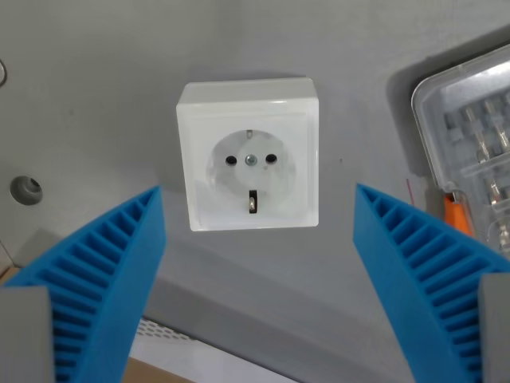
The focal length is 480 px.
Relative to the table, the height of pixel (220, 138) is 50 mm.
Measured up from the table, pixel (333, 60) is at 0 mm.
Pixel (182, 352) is 19 mm above the table.
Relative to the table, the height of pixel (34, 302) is 175 mm.
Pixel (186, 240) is 0 mm above the table.
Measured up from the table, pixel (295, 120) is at 47 mm.
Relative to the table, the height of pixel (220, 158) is 38 mm.
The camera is 248 mm above the table.
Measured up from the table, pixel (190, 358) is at 20 mm.
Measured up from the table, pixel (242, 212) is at 49 mm.
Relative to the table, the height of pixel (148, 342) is 22 mm.
